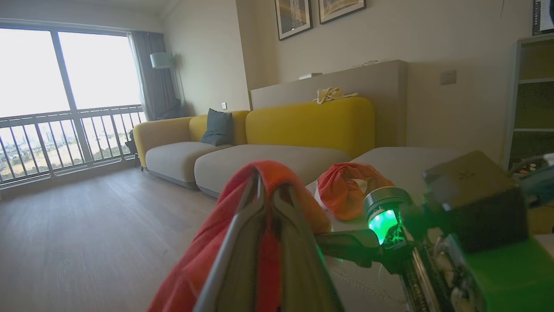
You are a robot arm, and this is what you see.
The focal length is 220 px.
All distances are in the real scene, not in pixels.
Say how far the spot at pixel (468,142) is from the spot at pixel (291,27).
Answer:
approx. 182 cm
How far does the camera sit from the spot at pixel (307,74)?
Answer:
approx. 215 cm
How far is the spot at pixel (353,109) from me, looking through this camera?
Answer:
approx. 134 cm
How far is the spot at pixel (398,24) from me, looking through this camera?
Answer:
approx. 154 cm
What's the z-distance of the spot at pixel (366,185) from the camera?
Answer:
approx. 59 cm
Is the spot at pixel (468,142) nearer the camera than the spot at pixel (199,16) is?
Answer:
yes
